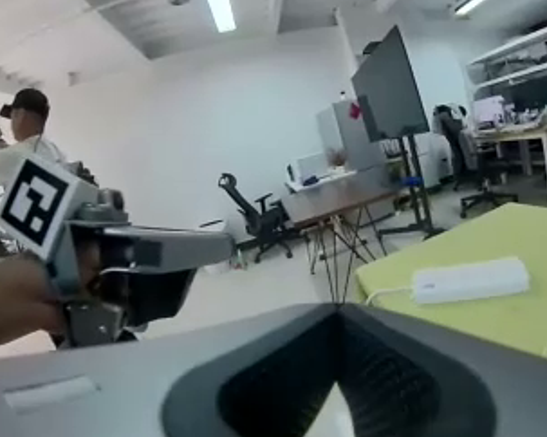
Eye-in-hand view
What is the distance between the camera and the surface at (x=129, y=102)? Tell me briefly. -> Approximately 321 centimeters.
Estimate how far from the lens the surface at (x=259, y=83) is. Tell me briefly. -> Looks like 320 centimeters.
From this vantage point, how far off is the surface at (x=307, y=288)? Tell me briefly. -> Roughly 228 centimeters.
whats closer to the camera the surface at (x=148, y=118) or the surface at (x=412, y=195)
Answer in a sentence. -> The surface at (x=412, y=195) is the nearer one.
For this image, is the surface at (x=163, y=29) less than 100 centimeters away from the camera? Answer yes or no. -> no
What's the camera depth reading for the surface at (x=398, y=221)? Answer in a sentence. -> I'd say 290 centimeters.
